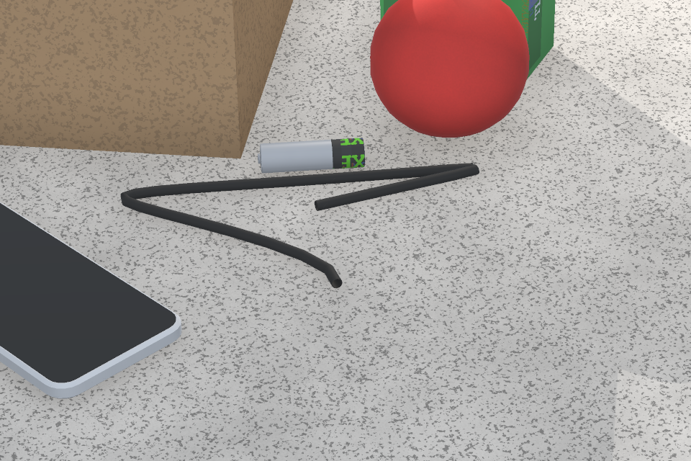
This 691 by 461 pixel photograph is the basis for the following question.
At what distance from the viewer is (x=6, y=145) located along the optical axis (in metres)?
1.108

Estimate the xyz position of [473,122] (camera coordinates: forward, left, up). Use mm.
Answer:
(1077, -62, 52)

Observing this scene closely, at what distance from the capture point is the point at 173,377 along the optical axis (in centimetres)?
94.9

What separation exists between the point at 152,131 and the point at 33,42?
0.235 ft

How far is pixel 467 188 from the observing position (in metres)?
1.068

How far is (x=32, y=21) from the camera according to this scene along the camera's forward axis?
106.7 centimetres

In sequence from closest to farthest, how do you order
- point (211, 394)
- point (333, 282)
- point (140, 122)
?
point (211, 394)
point (333, 282)
point (140, 122)

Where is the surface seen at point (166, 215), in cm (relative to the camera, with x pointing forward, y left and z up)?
(104.6, 8.3, 0.7)

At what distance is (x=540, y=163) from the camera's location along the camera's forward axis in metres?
1.085

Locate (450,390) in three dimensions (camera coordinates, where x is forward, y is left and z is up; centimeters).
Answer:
(93.8, -4.4, -6.7)

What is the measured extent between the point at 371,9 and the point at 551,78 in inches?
4.74

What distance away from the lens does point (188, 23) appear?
105.6cm

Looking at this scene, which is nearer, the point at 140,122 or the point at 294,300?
the point at 294,300

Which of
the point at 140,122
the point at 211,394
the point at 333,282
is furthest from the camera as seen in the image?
the point at 140,122

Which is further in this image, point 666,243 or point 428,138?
point 428,138

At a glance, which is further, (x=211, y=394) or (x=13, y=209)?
(x=13, y=209)

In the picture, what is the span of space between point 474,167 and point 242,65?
0.402 ft

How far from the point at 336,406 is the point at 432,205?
0.158 m

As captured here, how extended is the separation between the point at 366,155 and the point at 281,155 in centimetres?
4.6

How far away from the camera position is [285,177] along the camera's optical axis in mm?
1069

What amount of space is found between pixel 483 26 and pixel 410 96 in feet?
0.157

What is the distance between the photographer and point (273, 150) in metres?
1.074

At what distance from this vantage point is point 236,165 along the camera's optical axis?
1089 millimetres
